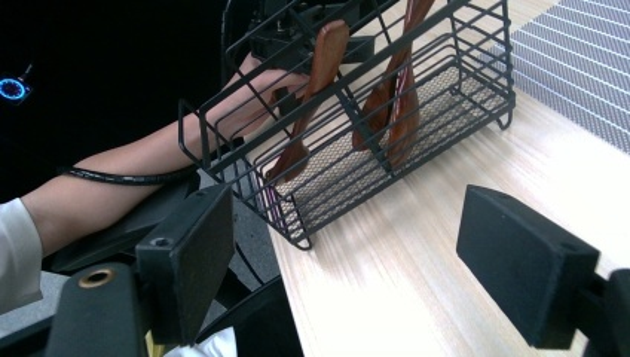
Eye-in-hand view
> Under 100 millimetres from the camera, the basket located at (x=372, y=127)?
A. No
B. Yes
A.
> What's the distance to the spot at (x=226, y=238) from the camera position?
A. 60 millimetres
B. 142 millimetres
C. 92 millimetres
C.
> How far does the spot at (x=598, y=52) lie from the point of view of this shot?
A. 166 millimetres
B. 256 millimetres
B.
> Does the spot at (x=615, y=122) appear deeper in the image than the spot at (x=101, y=42)?
A. Yes
B. No
B.
> How far away from the viewer does the spot at (x=401, y=45) sit?
A. 258 millimetres
B. 172 millimetres
C. 115 millimetres
B.
> Would the spot at (x=504, y=238) be farther from the viewpoint than the spot at (x=274, y=39)?
A. No
B. Yes
A.
> What is the distance between the basket located at (x=372, y=127) and the spot at (x=504, y=238), measured point to point?
A. 184 millimetres
B. 359 millimetres
A.
